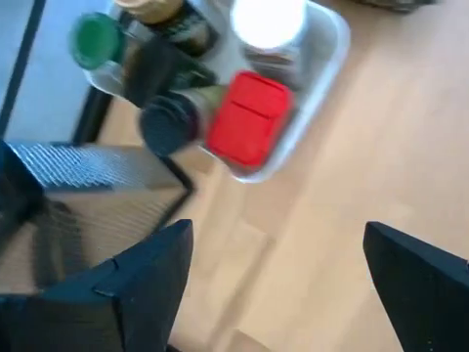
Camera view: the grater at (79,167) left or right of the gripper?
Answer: Left
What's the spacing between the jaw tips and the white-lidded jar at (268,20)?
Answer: 15.1 cm
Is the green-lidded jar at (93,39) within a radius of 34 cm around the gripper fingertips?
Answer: Yep
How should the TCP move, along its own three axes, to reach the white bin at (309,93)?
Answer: Right by 3.5 cm, then up by 3.5 cm, then forward by 14.9 cm
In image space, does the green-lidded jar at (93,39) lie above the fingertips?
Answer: Yep
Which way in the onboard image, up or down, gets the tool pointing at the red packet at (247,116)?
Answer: Up
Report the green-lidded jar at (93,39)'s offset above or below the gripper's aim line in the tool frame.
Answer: Up by 7.4 cm
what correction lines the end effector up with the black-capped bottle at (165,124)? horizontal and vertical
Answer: Left by 7.1 cm, then up by 1.4 cm
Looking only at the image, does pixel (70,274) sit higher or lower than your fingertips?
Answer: Lower
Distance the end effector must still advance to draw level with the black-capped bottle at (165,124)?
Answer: 13.2 cm
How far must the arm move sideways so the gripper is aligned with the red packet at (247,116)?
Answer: Left by 1.1 cm
